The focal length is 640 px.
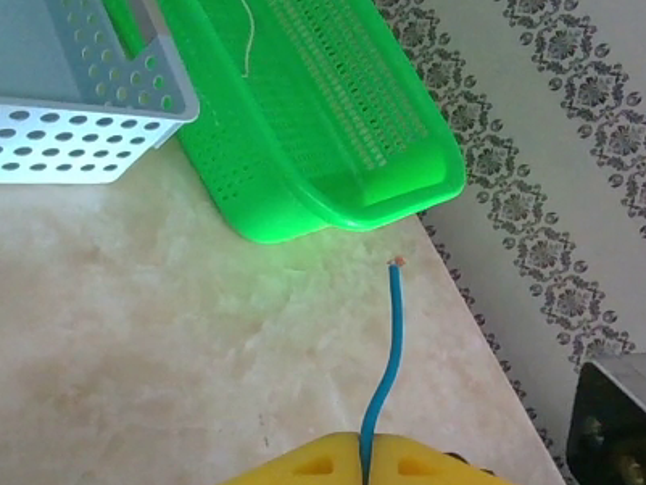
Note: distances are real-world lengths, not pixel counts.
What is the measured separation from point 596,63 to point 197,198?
16.87 inches

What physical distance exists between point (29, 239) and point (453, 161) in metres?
0.36

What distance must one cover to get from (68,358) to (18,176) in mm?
104

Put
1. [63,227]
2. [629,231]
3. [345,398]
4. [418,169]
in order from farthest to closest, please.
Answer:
[629,231] → [418,169] → [345,398] → [63,227]

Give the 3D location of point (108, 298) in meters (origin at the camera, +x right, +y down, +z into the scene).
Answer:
(-0.122, 0.032, 0.370)

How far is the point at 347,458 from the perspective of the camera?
0.273 feet

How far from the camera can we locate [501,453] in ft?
1.85

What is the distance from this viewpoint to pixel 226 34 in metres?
0.58

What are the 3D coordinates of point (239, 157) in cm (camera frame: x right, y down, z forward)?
(-5.5, -5.6, 42.1)

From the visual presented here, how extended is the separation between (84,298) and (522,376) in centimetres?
51.5

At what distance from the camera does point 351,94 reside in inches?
24.29

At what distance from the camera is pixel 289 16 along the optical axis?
637 millimetres

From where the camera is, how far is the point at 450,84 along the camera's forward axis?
28.45 inches

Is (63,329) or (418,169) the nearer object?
(63,329)

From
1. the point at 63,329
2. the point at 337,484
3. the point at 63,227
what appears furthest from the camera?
the point at 63,227

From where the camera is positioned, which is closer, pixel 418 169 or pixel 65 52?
pixel 65 52

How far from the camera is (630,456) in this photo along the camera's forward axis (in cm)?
16.4

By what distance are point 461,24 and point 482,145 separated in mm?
139

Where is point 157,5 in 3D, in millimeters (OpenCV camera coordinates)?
(-102, -146, 394)

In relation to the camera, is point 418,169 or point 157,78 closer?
point 157,78

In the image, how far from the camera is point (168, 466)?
13.50 inches

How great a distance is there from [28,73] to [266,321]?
8.72 inches

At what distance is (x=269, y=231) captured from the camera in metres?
0.45
